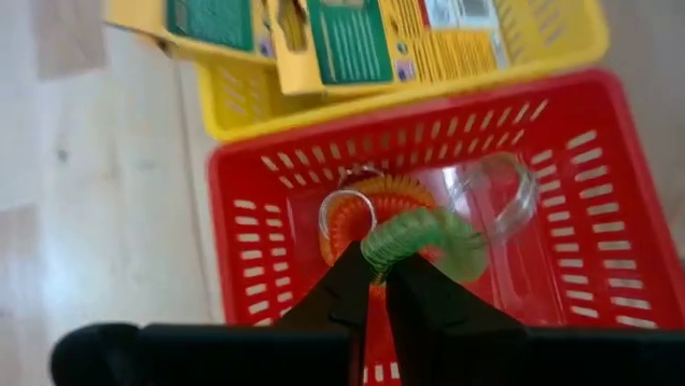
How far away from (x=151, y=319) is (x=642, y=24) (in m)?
0.301

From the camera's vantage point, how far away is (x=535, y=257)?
0.548ft

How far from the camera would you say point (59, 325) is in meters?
0.188

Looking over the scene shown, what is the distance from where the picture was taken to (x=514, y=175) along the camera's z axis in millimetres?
172

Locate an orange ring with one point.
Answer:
[357, 216]

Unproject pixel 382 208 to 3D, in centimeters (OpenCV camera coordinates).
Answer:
(1.7, 0.6, 14.4)

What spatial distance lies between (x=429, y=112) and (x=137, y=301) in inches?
6.93

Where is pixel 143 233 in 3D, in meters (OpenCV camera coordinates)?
(-0.110, 0.022, 0.192)

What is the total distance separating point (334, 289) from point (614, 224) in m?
0.121

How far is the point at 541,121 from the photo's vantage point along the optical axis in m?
0.145

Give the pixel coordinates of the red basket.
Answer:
[601, 231]

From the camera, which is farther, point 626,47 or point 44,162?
point 44,162

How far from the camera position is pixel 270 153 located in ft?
0.446

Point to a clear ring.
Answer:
[504,193]

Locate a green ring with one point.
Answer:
[423, 238]

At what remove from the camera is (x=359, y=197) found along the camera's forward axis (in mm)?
145

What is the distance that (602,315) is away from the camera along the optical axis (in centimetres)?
14.3

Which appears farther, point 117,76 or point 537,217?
point 117,76

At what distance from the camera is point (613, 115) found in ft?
0.405

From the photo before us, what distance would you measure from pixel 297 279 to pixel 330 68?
98 millimetres

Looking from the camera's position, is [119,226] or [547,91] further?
[119,226]
